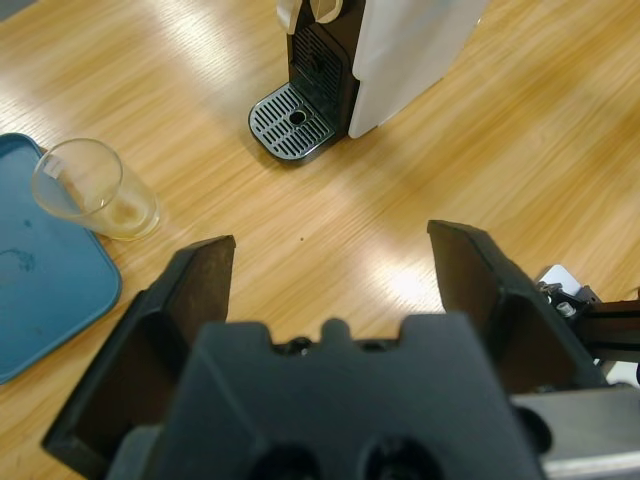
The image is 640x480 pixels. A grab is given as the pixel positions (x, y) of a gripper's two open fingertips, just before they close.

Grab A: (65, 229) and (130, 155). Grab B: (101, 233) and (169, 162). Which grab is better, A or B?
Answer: A

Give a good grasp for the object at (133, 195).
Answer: [[63, 229], [130, 153]]

